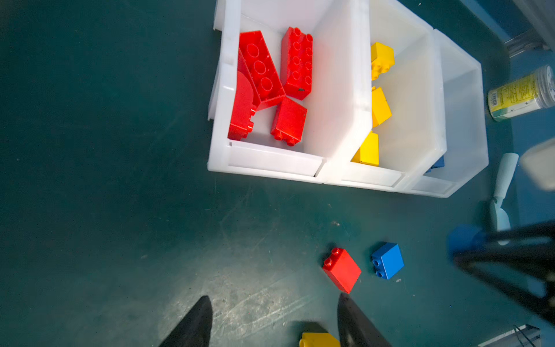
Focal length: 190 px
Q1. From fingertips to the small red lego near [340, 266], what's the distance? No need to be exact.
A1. I estimate 0.15 meters.

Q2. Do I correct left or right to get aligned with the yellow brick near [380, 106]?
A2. Right.

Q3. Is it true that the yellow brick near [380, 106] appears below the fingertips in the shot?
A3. No.

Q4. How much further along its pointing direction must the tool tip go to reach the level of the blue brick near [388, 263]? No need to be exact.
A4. 0.13 meters along the approach axis.

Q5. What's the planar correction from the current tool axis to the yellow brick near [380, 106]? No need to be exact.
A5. The gripper should go 0.14 meters right and 0.06 meters up.

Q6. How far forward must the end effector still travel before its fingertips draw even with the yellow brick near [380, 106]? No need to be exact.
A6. 0.20 meters or so.

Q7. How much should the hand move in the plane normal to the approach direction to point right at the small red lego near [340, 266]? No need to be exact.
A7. Move 0.08 meters right and 0.09 meters down.

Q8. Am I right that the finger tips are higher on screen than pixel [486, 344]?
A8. Yes.

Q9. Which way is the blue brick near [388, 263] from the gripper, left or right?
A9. Confirmed: right.

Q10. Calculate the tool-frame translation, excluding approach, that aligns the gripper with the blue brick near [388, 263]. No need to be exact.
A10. The alignment correction needed for the blue brick near [388, 263] in the gripper's own frame is 0.15 meters right and 0.11 meters down.

